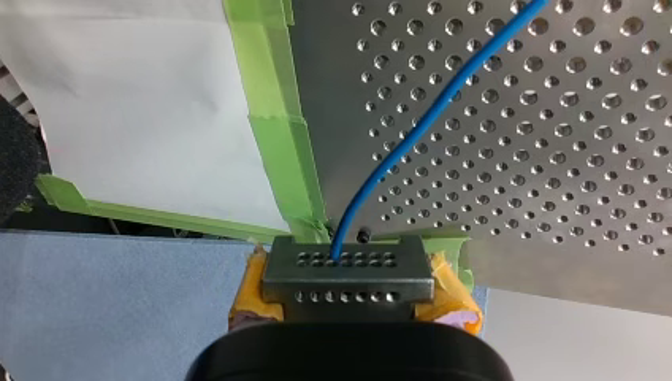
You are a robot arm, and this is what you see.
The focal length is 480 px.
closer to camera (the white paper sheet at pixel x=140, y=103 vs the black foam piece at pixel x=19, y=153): the white paper sheet
